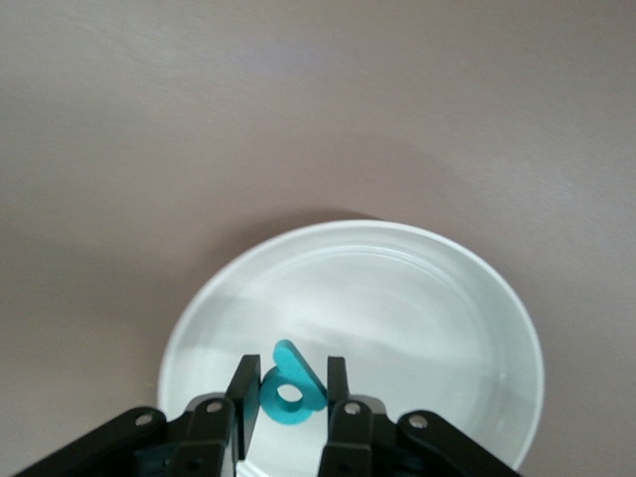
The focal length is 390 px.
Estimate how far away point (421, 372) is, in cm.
21.5
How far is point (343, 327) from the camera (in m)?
0.207
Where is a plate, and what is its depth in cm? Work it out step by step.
Pixel: (433, 333)
Edge pixels: (187, 307), (540, 357)
Size in pixels = √((540 − 187)² + (357 − 307)²) = 357 px
Real size ≈ 18.0 cm
Distance from the camera = focal length × real size ÷ size in pixels = 390 × 18.0 ÷ 357 = 19.7 cm
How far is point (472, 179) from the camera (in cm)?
20.2
